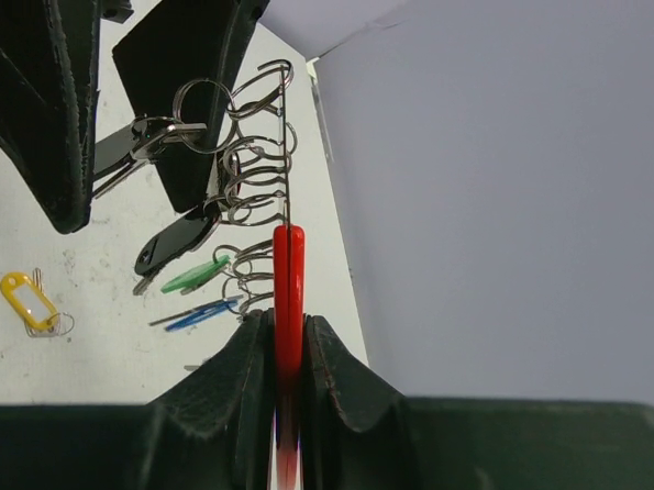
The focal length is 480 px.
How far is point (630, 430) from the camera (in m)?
0.033
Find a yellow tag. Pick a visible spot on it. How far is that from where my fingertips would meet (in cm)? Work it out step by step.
Where the fingertips would meet: at (285, 321), depth ≈ 14.9 cm
Yellow tag: at (29, 301), depth ≈ 35.0 cm
Ahead = object depth - fingertip depth = 35.0 - 14.9 = 20.1 cm
Right of the fingertips ≈ -19.4 cm
Down from the fingertips ≈ 1.0 cm
Straight-line distance = sqrt(ahead^2 + right^2 + down^2) = sqrt(20.1^2 + (-19.4)^2 + 1.0^2) = 28.0 cm
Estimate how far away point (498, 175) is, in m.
0.695
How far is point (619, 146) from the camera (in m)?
0.602
